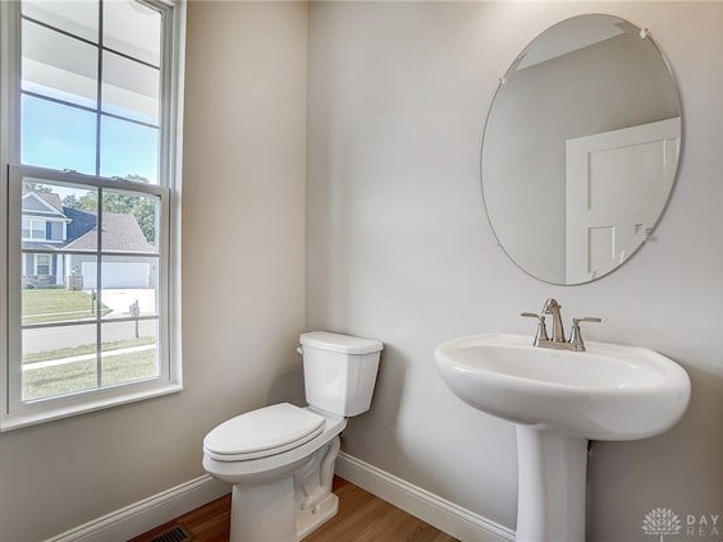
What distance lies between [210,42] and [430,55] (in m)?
1.04

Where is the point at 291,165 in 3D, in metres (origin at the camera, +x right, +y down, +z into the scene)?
(-0.39, -0.60, 2.11)

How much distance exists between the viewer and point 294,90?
212 centimetres

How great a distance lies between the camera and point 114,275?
5.20ft

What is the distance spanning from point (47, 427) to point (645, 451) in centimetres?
204

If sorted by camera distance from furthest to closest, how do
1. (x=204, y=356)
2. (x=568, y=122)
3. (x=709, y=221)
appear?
(x=204, y=356)
(x=568, y=122)
(x=709, y=221)

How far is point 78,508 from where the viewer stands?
1.45 meters

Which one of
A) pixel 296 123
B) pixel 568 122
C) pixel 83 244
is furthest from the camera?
pixel 296 123

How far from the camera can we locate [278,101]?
2050 mm

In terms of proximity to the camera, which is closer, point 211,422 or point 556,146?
point 556,146

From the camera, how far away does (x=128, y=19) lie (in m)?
1.63

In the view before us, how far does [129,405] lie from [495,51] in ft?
6.77

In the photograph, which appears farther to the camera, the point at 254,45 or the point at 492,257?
the point at 254,45

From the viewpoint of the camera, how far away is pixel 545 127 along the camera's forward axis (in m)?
1.33

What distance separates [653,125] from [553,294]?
0.61 meters

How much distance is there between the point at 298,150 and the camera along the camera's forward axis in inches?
84.3

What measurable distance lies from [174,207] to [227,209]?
0.76 feet

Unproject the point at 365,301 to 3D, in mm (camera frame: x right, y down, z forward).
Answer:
(23, 152, 1874)

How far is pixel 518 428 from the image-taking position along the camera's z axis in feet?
3.77

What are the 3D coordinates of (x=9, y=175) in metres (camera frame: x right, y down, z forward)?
(-1.21, -0.33, 1.33)

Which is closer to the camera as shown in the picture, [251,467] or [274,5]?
[251,467]

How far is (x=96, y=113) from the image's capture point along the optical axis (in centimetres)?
154

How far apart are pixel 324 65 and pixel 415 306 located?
1.44 meters
